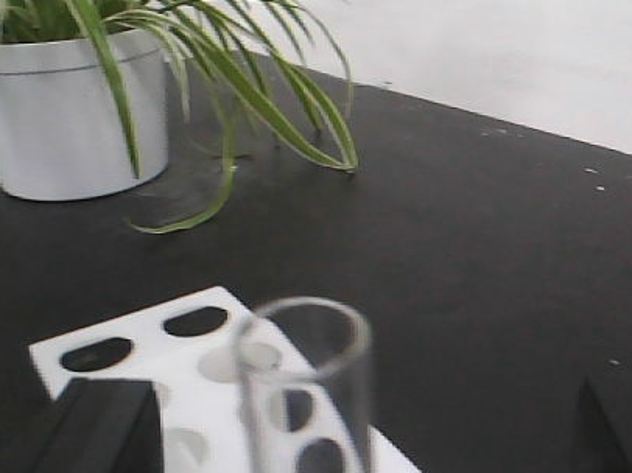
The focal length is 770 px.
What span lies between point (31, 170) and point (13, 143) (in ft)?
0.08

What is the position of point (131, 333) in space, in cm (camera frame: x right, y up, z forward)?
(-6.3, -3.3, 27.0)

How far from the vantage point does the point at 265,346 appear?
0.10 metres

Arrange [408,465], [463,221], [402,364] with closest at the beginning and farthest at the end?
[408,465] < [402,364] < [463,221]

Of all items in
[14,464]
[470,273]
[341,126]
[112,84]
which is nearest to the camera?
[14,464]

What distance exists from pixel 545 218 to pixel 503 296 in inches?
4.75

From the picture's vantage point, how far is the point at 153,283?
498 millimetres

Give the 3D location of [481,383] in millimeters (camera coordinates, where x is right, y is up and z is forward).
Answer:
(83, -74, 382)

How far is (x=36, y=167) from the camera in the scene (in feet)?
2.03

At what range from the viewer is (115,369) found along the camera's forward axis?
0.25m

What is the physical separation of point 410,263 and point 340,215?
0.312ft

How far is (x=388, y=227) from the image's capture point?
55.6 centimetres

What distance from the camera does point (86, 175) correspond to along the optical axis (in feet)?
2.06

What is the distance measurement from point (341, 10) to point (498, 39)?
0.26 m

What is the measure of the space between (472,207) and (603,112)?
0.615ft

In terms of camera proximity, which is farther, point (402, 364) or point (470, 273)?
point (470, 273)

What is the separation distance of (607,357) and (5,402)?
0.30 meters

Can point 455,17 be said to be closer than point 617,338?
No

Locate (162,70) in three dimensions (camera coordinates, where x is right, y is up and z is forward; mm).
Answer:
(-130, 141, 663)

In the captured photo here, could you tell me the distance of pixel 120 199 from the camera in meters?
0.63

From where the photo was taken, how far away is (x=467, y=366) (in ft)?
1.30

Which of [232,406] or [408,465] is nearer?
[408,465]

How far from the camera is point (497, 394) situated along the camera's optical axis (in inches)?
14.66
